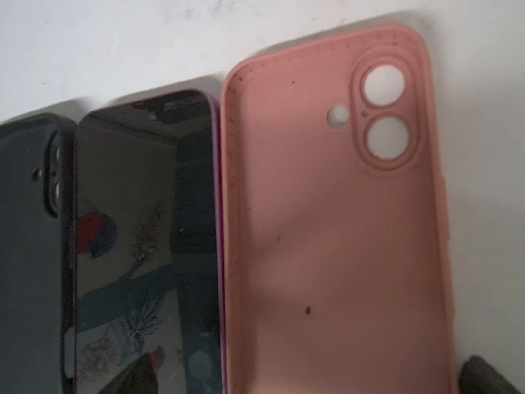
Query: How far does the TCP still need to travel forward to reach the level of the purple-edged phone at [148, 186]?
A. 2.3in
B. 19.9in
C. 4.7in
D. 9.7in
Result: A.
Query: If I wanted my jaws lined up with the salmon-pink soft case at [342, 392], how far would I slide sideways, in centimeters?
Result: right by 1.2cm
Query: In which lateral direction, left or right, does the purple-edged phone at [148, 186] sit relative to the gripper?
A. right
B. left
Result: B.
